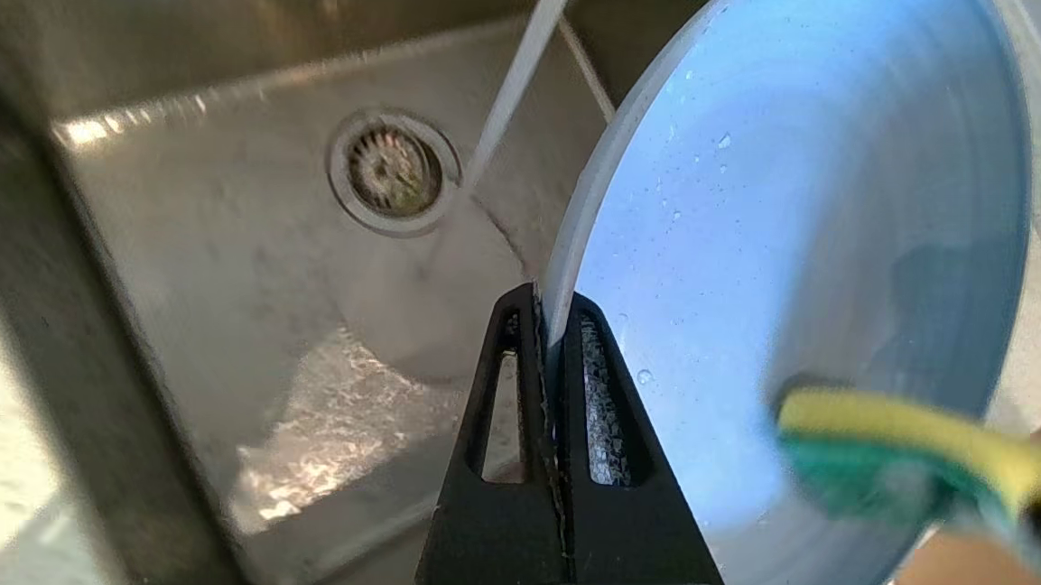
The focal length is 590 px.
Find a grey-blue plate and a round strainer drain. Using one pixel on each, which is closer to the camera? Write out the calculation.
Grey-blue plate: pixel (792, 237), depth ≈ 17.7 cm
Round strainer drain: pixel (395, 170), depth ≈ 51.6 cm
Compare the depths: 17.7 < 51.6
Closer to the camera: grey-blue plate
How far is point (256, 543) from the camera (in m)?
0.42
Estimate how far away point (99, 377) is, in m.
0.31
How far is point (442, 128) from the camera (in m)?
0.53
